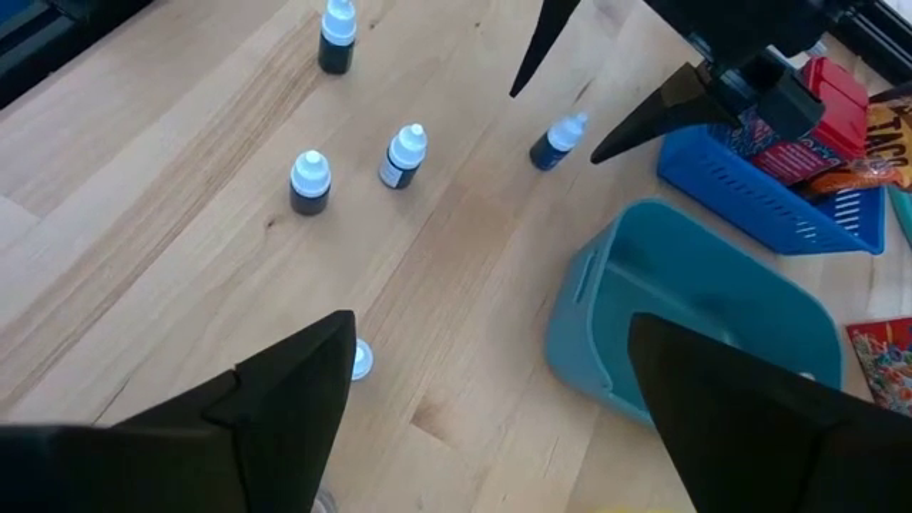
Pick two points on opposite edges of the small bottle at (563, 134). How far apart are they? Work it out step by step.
Actual size ≈ 4.4 cm
Opposite edges: (534, 165), (584, 114)
Size in the image = √((584 - 534)² + (165 - 114)²) = 71 px
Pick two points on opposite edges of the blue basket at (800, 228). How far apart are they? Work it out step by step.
Actual size ≈ 14.9 cm
Opposite edges: (660, 161), (882, 238)
Size in the image = √((882 - 660)² + (238 - 161)²) = 235 px
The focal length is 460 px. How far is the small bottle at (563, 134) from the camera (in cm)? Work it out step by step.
Depth = focal length × actual size / size in the image = 460 × 4.4 / 71 = 28.5 cm
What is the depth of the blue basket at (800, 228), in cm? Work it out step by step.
Depth = focal length × actual size / size in the image = 460 × 14.9 / 235 = 29.2 cm
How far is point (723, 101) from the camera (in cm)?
23.1
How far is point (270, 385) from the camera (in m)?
0.069
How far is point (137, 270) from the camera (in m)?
0.208
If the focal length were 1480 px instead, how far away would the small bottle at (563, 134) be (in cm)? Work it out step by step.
Depth = focal length × actual size / size in the image = 1480 × 4.4 / 71 = 91.7 cm
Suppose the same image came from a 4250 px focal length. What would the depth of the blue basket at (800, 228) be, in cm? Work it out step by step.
Depth = focal length × actual size / size in the image = 4250 × 14.9 / 235 = 269.5 cm
